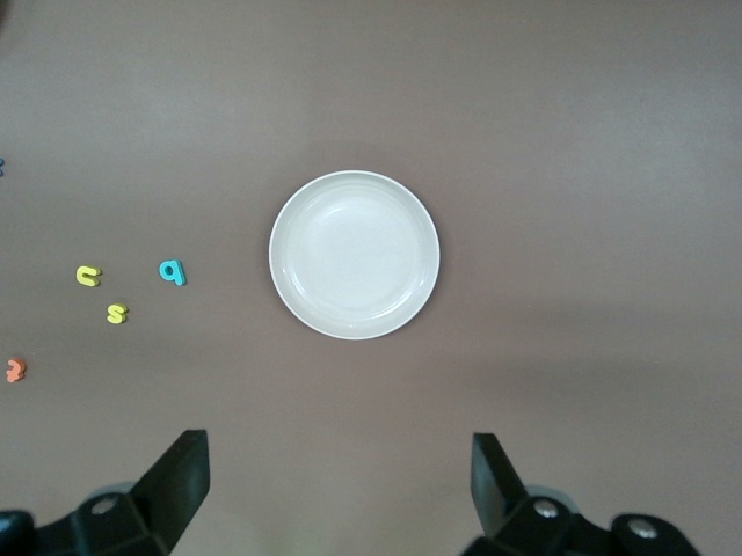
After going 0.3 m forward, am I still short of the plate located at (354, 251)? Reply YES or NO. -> YES
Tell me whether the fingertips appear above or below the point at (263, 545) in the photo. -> above
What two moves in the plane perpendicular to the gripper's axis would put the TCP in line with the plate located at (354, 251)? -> left 0.009 m / up 0.049 m
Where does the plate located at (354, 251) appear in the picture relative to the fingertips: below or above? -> above
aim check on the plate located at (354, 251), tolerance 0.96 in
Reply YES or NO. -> NO
